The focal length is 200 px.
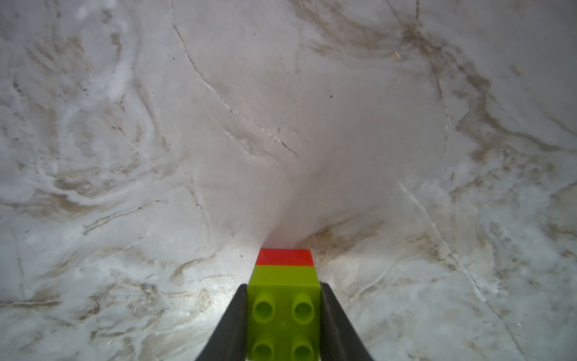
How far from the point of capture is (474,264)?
123 millimetres

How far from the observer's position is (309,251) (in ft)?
0.404

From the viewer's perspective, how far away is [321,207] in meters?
0.123

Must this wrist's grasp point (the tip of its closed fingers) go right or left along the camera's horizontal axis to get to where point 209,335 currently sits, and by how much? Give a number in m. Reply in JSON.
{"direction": "left", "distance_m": 0.049}

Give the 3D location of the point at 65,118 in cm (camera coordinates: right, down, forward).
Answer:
(-13.3, -3.4, 12.4)

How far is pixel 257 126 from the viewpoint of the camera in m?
0.121

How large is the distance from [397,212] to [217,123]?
119mm

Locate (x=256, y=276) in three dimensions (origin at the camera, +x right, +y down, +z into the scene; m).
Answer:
(-0.012, 0.040, 0.091)

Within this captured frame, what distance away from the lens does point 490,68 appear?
0.115 meters

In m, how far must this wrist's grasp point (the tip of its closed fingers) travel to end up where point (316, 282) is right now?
0.018

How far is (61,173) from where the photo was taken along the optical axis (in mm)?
126

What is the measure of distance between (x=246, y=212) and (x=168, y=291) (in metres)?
0.070

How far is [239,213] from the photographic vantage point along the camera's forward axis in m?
0.125

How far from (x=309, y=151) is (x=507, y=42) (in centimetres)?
12.5

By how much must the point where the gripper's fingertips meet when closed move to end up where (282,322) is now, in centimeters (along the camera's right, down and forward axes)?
(-0.2, 0.3, -1.3)

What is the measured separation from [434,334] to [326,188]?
0.110 m

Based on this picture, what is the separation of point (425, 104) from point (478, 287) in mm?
109

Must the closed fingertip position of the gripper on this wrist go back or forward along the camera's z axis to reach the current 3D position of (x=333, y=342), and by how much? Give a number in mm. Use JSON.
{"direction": "back", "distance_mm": 27}

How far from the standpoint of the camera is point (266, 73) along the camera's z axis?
11.9 centimetres

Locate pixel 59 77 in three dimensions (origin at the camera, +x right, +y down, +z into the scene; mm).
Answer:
(-135, -57, 122)

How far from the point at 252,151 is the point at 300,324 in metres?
0.085

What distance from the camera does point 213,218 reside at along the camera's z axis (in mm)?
125
